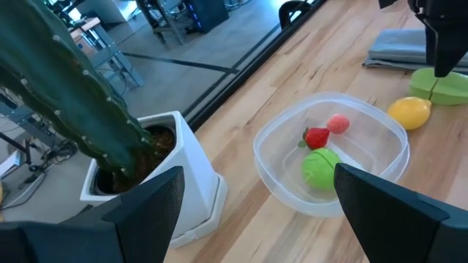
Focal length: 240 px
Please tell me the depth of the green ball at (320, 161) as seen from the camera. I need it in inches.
11.5
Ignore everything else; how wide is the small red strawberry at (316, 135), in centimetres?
3.5
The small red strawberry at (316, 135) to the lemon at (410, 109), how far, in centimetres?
12.3
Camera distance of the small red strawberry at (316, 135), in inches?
13.3
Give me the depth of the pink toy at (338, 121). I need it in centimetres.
35.1
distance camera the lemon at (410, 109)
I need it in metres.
0.306
